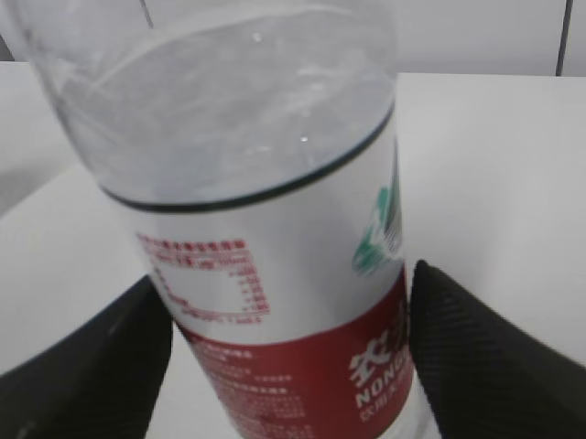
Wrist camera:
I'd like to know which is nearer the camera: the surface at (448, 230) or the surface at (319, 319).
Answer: surface at (319, 319)
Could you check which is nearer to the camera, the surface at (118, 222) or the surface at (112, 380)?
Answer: surface at (112, 380)
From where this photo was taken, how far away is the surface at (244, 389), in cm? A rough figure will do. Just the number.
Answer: 10
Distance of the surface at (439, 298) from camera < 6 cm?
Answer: no
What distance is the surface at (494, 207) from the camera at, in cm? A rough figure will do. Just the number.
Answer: 24
